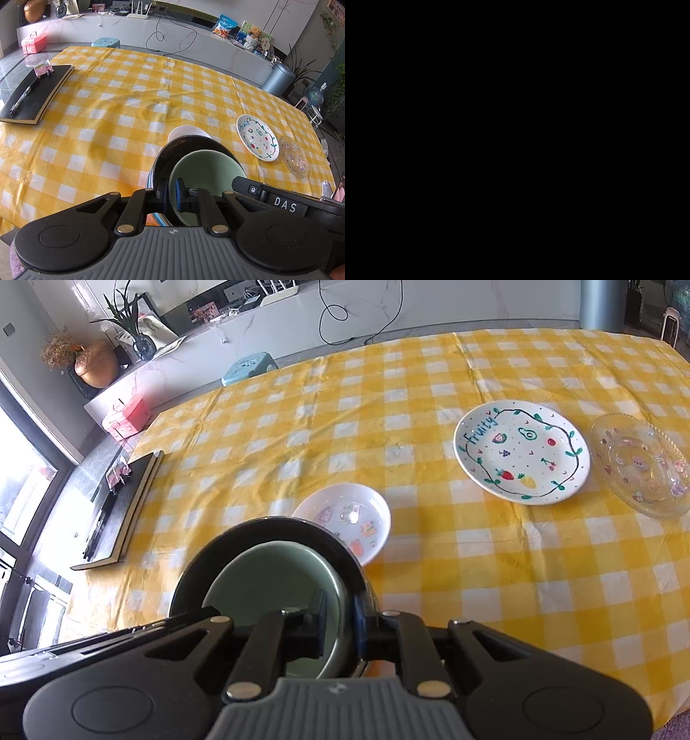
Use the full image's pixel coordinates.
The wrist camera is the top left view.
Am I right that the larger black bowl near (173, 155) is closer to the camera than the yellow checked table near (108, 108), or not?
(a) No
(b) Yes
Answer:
(b)
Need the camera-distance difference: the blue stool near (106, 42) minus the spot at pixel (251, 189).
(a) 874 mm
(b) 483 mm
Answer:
(a)
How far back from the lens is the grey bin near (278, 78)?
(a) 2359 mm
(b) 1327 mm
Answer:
(b)
